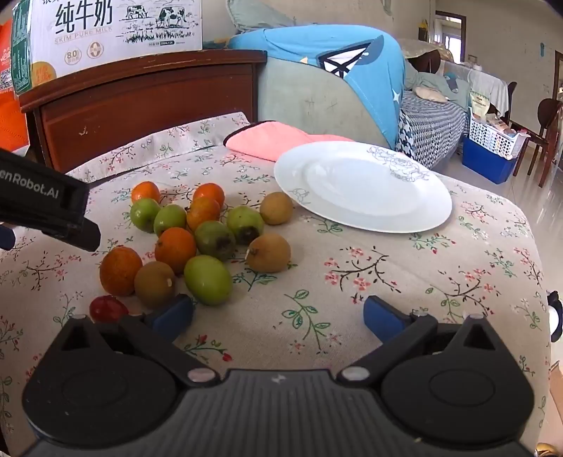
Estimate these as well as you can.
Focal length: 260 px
When the point at [232, 107] and the point at [286, 141] are compared by camera distance, the farther is the point at [232, 107].
Measured from the camera, the point at [194, 346] is 13.1 cm away.
Comparing how far the point at [172, 171] and the point at [470, 87] are from the camera, the farther is the point at [470, 87].
The distance from the point at [232, 107] to the point at [286, 141] is 21.9 cm.
Seen from the camera, the point at [304, 121] lies at a depth of 49.8 cm.
The real-world distance between the point at [470, 87] and the point at [304, 121] is approximately 170.0 cm.
